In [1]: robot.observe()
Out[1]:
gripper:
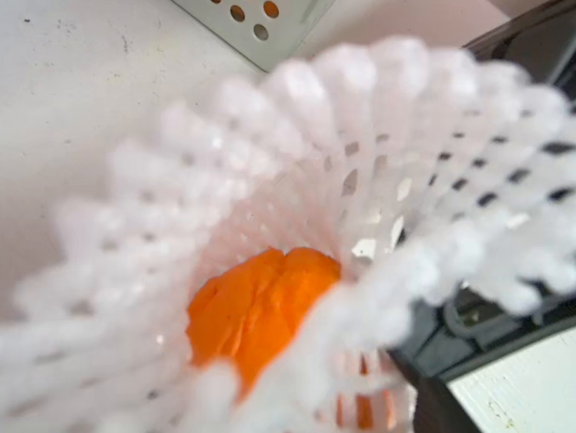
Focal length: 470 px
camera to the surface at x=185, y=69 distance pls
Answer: 22.6 cm.
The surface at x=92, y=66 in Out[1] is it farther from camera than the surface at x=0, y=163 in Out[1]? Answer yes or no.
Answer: Yes.
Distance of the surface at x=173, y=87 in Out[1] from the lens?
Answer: 22.0 cm.
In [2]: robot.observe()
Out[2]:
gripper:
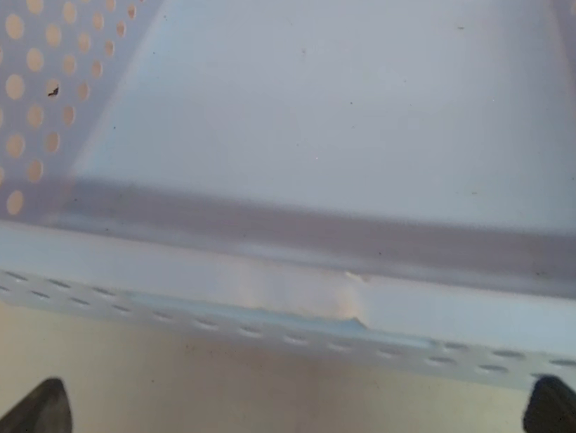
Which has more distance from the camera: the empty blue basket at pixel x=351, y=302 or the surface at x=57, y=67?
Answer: The surface at x=57, y=67.
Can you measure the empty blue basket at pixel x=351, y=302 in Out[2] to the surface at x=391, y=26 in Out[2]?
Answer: 20.2 cm.
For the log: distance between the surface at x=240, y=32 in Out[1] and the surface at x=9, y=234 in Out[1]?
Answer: 13.3 cm.
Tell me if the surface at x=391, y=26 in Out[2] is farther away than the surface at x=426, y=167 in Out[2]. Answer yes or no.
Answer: Yes.
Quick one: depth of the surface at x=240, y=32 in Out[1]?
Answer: 23.0 cm.
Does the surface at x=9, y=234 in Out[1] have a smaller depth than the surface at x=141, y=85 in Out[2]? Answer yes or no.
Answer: Yes.
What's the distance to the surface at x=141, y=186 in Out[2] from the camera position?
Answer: 21.4 cm.
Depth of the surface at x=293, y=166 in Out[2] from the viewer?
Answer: 21.4 cm.
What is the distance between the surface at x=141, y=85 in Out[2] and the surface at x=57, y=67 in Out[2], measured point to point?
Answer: 5.6 cm.
